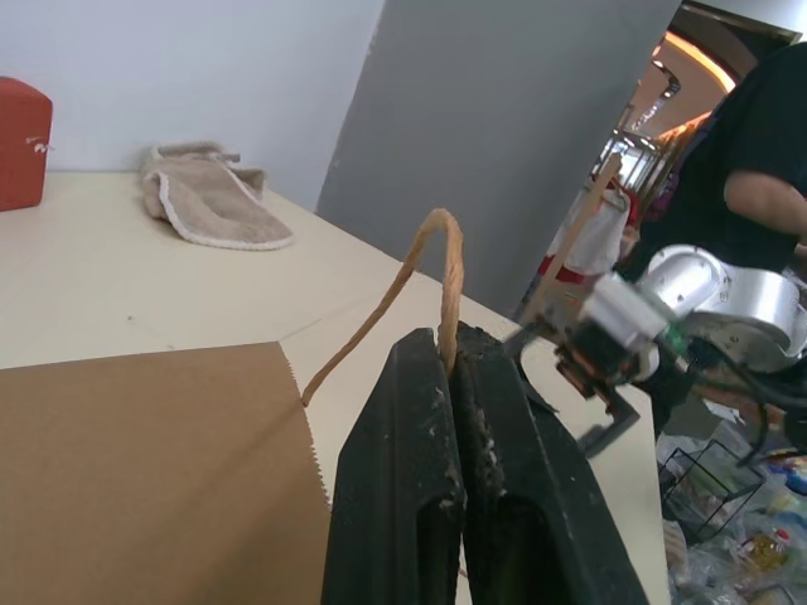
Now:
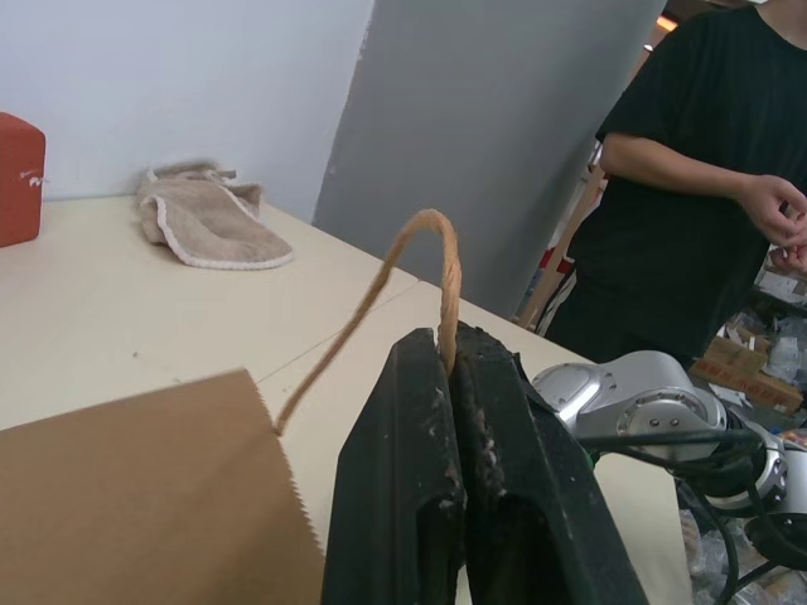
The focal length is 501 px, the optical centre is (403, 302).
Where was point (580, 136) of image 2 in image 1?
[584, 141]
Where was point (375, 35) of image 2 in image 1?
[385, 32]
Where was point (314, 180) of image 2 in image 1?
[318, 172]
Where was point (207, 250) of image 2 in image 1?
[207, 227]
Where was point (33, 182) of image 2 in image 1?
[38, 148]
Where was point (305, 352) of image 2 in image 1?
[299, 329]
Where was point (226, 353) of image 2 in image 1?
[219, 325]
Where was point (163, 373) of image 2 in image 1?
[156, 338]
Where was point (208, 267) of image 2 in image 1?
[207, 245]
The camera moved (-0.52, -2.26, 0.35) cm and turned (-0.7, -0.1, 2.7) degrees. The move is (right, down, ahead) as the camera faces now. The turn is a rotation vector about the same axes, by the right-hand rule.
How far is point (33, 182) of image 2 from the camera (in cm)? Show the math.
In image 1: (38, 148)
Lens distortion: small
Without the rotation = (38, 148) rotated by (0.7, 0.1, -2.7) degrees = (31, 159)
Parallax in y = 159 - 182 = -23 px
Pixels from centre = 159 - 302 = -143 px
Depth = (focal length * move down - pixels from centre * move ahead) / parallax = (501 * (-2.26) - (-143) * 0.35) / (-23) = (-1132.26 - (-50.05)) / (-23) = -1082.21 / (-23) = 47.1 cm
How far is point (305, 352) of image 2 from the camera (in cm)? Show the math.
In image 1: (299, 329)
Lens distortion: small
Without the rotation = (299, 329) rotated by (0.7, 0.1, -2.7) degrees = (301, 328)
Parallax in y = 328 - 352 = -24 px
Pixels from centre = 328 - 302 = 26 px
Depth = (focal length * move down - pixels from centre * move ahead) / parallax = (501 * (-2.26) - 26 * 0.35) / (-24) = (-1132.26 - 9.1) / (-24) = -1141.36 / (-24) = 47.6 cm
